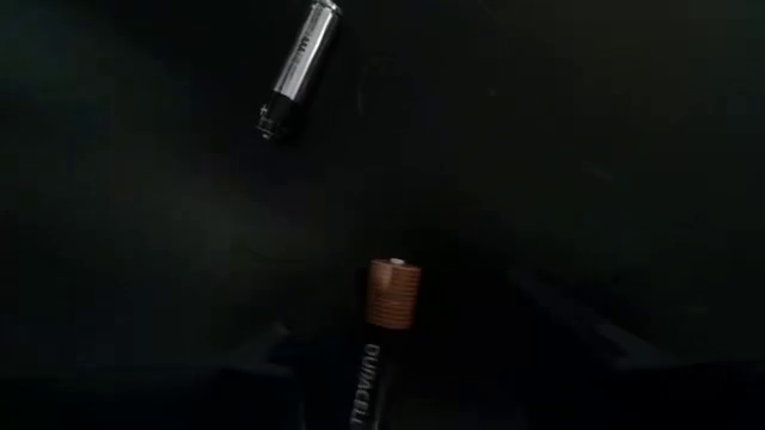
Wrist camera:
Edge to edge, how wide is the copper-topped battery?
Close to 1.2 cm.

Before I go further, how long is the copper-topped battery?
I'd put the copper-topped battery at 1.7 cm.

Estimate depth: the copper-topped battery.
Estimated at 9.6 cm.

